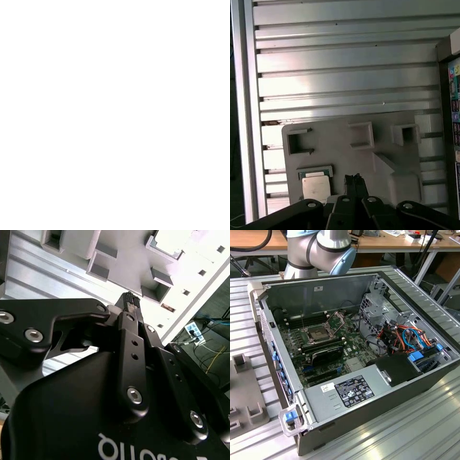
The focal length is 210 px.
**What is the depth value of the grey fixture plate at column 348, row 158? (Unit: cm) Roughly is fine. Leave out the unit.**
34

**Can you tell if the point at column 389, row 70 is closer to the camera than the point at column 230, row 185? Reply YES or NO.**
YES

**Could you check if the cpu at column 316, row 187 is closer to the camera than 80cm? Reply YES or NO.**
YES

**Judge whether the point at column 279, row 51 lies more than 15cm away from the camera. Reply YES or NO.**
YES

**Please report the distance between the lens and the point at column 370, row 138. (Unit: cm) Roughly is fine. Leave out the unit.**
30

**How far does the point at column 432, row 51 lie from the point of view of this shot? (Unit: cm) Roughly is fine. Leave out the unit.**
35

